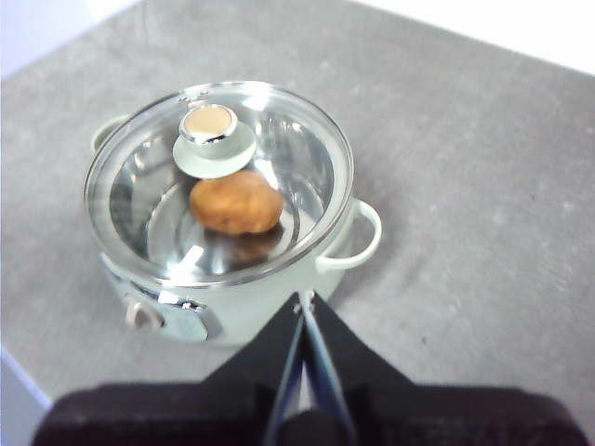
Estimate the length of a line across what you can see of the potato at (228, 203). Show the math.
Physical size ≈ 9.0 cm
Edges: (191, 207), (281, 199)
Size in pixels = √((281 − 191)² + (207 − 199)²) = 90 px
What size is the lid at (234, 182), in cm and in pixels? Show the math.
Physical size ≈ 23.6 cm
Edges: (86, 199), (353, 169)
Size in pixels = √((353 − 86)² + (199 − 169)²) = 269 px
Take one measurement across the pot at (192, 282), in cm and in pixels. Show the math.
Physical size ≈ 23.0 cm
Edges: (103, 262), (352, 157)
Size in pixels = √((352 − 103)² + (262 − 157)²) = 270 px
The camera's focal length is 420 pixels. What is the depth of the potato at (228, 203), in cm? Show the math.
Depth = focal length × physical size ÷ size in pixels = 420 × 9.0 ÷ 90 = 42.0 cm
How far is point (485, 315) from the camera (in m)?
0.431
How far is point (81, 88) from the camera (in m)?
0.681
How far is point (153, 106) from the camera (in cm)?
43.1
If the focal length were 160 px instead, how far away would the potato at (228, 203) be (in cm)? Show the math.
Depth = focal length × physical size ÷ size in pixels = 160 × 9.0 ÷ 90 = 16.0 cm
